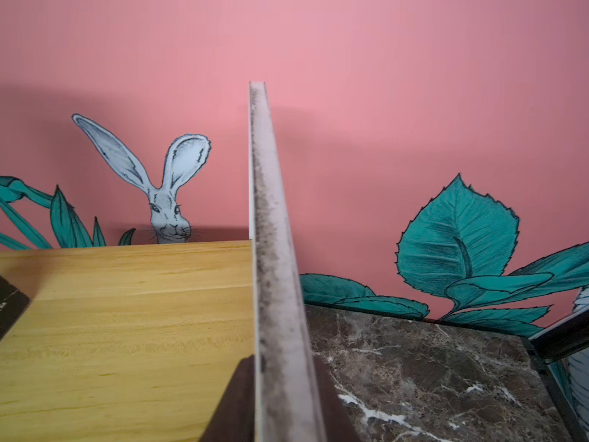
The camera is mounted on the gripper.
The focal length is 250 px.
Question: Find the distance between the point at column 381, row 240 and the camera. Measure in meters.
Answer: Looks like 0.371 m.

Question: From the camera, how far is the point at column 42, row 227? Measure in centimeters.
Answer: Roughly 40.7 cm from the viewpoint.

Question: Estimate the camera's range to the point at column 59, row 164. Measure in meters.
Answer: 0.324 m.

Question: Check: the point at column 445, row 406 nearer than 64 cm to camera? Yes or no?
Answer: yes

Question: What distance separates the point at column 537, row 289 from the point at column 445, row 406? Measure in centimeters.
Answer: ~21.7 cm

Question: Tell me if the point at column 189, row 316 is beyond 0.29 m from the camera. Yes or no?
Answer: no

